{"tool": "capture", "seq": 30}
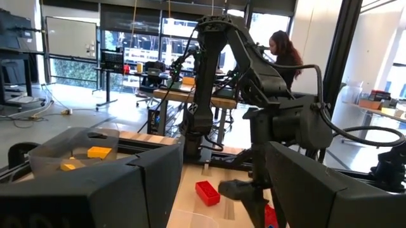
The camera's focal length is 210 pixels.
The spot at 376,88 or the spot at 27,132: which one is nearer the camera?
the spot at 27,132
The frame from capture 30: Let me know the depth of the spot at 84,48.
448 cm
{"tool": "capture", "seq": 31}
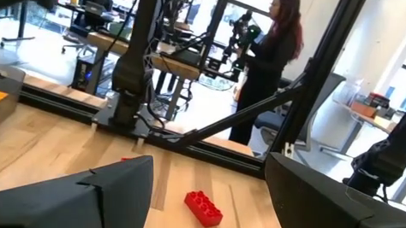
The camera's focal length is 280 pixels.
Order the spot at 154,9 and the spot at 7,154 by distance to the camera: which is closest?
the spot at 7,154
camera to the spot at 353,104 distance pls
396 cm
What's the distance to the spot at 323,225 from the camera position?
7 cm
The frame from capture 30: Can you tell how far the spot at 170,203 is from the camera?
8 cm
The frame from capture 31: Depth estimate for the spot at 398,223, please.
6 cm
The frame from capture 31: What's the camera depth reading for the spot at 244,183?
63 cm
